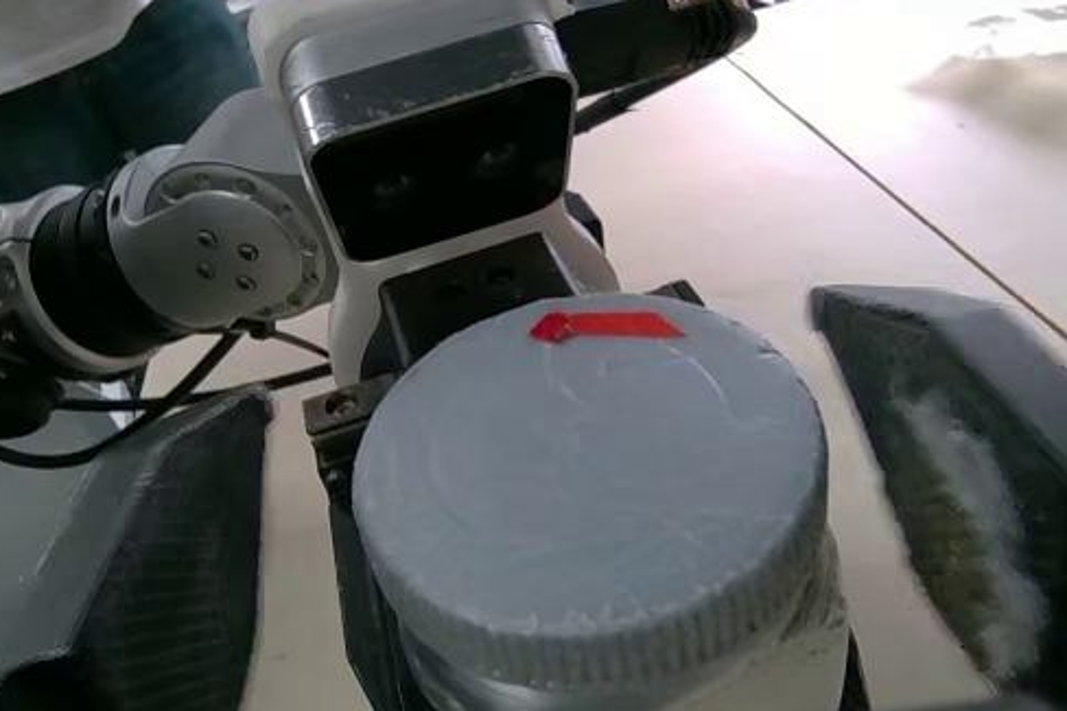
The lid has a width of 4.5 cm.
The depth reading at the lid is 8.2 cm.
